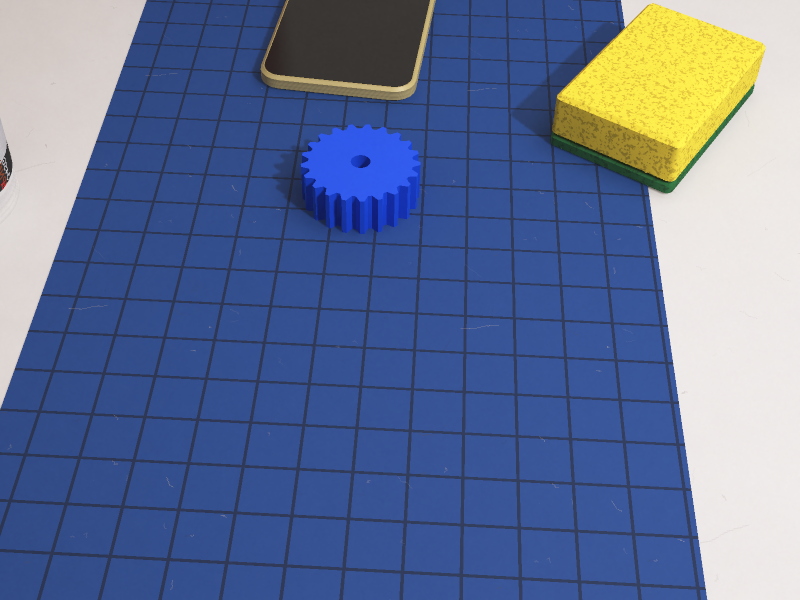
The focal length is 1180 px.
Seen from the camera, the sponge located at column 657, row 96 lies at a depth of 53 cm.
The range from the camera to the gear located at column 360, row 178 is 51 cm.
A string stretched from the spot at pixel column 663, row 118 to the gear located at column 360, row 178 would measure 14 cm.
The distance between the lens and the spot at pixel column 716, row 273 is 50 cm.
